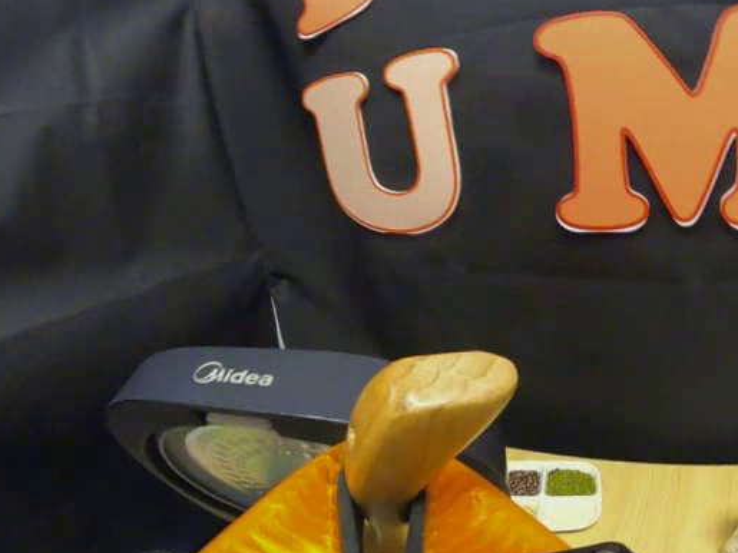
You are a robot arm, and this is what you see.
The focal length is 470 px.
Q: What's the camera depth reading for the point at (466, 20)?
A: 0.547 metres
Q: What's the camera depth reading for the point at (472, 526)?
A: 0.094 metres
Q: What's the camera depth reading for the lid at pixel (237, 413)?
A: 0.169 metres
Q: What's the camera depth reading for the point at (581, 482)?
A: 0.536 metres
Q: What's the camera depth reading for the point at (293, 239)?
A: 0.920 metres
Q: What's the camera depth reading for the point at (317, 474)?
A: 0.122 metres
